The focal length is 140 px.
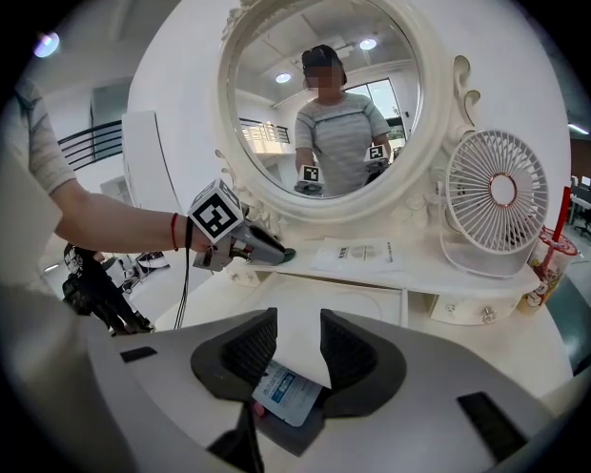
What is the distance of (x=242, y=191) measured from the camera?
0.41m

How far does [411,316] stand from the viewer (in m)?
0.19

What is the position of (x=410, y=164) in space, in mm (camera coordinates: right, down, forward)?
(181, -115, 177)

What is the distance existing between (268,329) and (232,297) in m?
0.35

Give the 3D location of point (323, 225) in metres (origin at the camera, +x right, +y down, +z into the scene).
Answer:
(0.064, -0.025, 0.324)

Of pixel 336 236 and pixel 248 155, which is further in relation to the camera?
pixel 248 155

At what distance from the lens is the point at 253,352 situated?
7.2cm

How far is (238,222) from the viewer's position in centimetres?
21.0

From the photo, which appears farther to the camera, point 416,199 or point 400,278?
point 416,199

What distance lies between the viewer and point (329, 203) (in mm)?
291

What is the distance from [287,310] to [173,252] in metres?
1.04

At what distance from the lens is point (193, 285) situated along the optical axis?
932 millimetres

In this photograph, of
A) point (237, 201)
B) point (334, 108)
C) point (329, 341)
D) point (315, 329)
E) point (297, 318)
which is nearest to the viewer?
point (329, 341)

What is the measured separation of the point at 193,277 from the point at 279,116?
5930 mm

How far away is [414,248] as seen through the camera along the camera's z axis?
20.6 centimetres

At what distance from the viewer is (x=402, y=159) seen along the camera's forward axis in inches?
7.27

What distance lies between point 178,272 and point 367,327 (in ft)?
3.91
